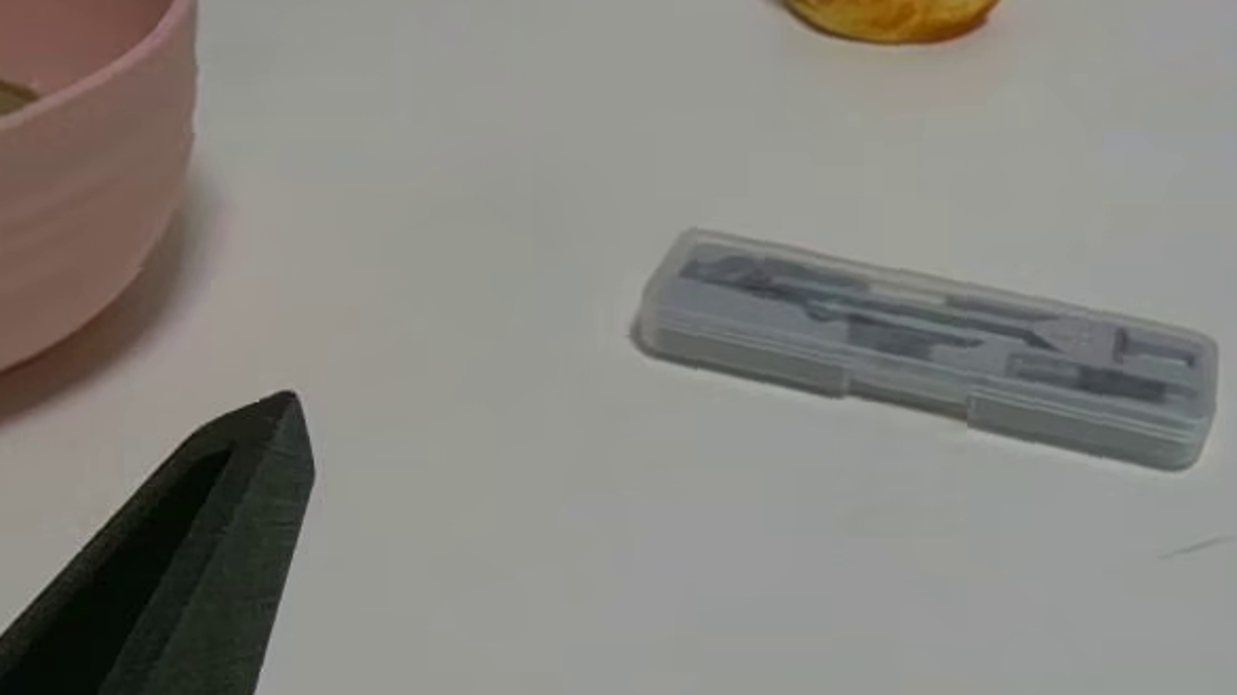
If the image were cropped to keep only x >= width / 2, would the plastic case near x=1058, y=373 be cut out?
no
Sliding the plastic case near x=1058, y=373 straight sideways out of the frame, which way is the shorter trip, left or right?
right
